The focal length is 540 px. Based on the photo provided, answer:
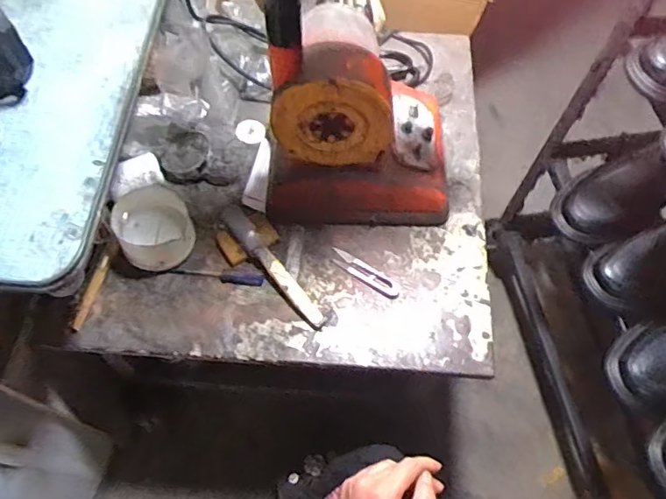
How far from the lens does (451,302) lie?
67.3 cm

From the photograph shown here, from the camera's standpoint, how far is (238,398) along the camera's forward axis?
94.5cm

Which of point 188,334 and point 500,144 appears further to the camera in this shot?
point 500,144

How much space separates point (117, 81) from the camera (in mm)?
592

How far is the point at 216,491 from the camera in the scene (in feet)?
3.077

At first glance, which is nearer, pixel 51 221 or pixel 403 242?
pixel 51 221

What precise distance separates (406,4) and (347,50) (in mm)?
446

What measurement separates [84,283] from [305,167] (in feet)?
1.007

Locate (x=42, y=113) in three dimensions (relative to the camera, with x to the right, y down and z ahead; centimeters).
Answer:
(-30.3, -14.2, 56.3)

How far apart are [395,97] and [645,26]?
0.962 feet

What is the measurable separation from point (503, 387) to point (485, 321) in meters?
0.407

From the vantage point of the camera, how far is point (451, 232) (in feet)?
2.349

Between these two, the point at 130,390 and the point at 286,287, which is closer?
the point at 286,287

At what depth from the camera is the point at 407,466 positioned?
1.536 ft

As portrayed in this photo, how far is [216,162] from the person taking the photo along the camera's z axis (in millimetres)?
747

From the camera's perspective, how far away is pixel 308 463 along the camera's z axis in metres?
0.849

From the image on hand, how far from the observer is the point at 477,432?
95.5 cm

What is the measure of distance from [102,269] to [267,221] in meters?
0.215

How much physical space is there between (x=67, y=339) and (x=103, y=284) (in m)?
0.075

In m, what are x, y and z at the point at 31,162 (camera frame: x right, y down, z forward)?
(-0.298, -0.086, 0.535)

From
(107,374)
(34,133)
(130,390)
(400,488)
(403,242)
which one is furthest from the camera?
(130,390)

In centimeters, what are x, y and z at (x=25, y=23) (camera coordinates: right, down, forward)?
(-32.6, -24.1, 57.3)

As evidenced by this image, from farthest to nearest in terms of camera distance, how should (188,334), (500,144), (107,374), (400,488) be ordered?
(500,144) → (107,374) → (188,334) → (400,488)
